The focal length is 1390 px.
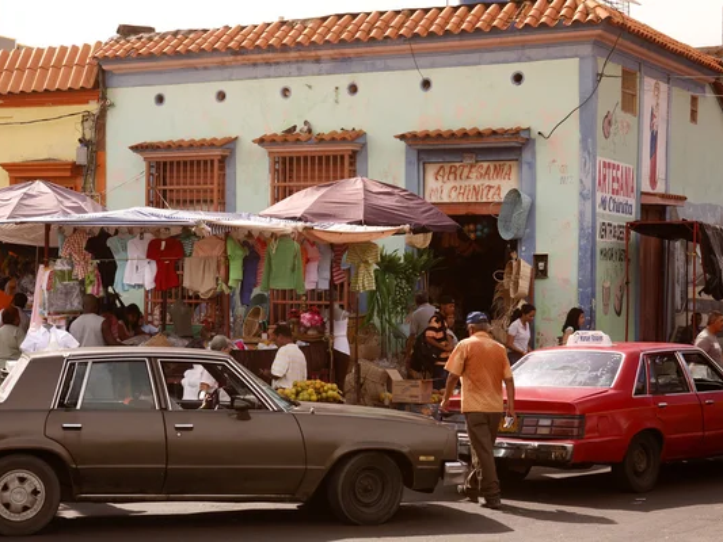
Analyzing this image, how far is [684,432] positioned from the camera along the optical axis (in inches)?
514

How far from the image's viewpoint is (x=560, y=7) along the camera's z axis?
67.3 feet

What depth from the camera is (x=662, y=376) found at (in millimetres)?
13212

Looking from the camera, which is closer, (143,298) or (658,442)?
(658,442)

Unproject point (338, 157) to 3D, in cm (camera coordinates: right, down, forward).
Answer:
(-36, -177, 2181)

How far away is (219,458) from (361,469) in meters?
1.15

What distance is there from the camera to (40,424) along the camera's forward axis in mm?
9920

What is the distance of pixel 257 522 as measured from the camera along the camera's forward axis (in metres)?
10.9

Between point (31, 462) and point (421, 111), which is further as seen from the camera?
point (421, 111)

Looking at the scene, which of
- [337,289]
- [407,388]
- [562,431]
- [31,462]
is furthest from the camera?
[337,289]

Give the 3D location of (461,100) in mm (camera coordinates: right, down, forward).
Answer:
(1511, -2564, 21003)

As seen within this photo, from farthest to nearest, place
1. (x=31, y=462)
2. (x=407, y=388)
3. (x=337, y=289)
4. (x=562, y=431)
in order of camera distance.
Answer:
(x=337, y=289)
(x=407, y=388)
(x=562, y=431)
(x=31, y=462)

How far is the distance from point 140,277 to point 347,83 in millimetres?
5697

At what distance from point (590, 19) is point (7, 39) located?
23437 millimetres

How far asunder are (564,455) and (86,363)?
4209 mm

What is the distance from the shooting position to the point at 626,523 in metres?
10.9

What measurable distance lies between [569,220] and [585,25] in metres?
2.79

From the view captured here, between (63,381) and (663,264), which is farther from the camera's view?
(663,264)

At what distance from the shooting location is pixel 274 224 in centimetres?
1654

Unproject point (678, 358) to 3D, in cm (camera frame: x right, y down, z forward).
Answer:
(307, 85, 1354)

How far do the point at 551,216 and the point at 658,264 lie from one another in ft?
10.5

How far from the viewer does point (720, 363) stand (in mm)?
17097

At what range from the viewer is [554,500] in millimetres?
12450
